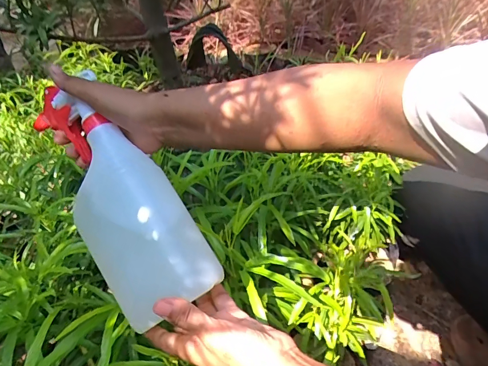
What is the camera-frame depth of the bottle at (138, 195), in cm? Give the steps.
Opposite edges: (51, 86), (185, 299)
Actual size across the view ≈ 25.4 cm
Size in pixels = √((185 - 51)² + (299 - 86)²) = 252 px
Focal length ≈ 360 px
Depth = focal length × actual size / size in pixels = 360 × 25.4 / 252 = 36.3 cm
